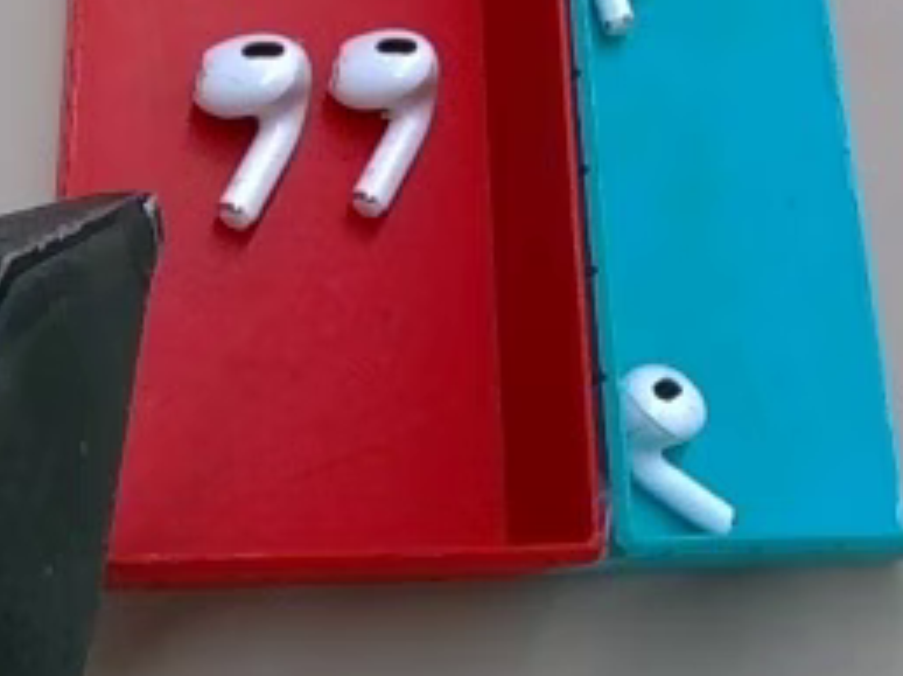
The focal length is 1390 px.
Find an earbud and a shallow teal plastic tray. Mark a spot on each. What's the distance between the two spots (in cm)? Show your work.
Earbud: pixel (253, 75), depth ≈ 21.6 cm
Shallow teal plastic tray: pixel (719, 194), depth ≈ 25.6 cm
Gap across the image ≈ 8.1 cm
Depth gap = 25.6 − 21.6 = 4.0 cm
Distance = √(gap across the image² + depth gap²) = √(8.1² + 4.0²) = 9.0 cm
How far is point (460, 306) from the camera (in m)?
0.228
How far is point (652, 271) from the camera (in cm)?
24.5
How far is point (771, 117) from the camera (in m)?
0.267
